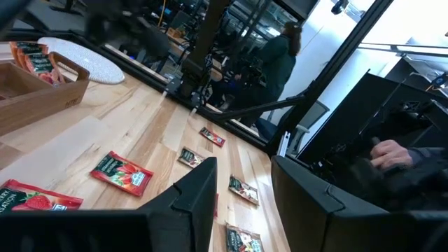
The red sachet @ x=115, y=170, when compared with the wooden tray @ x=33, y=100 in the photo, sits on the right.
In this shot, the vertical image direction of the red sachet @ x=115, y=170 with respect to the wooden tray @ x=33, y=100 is down.
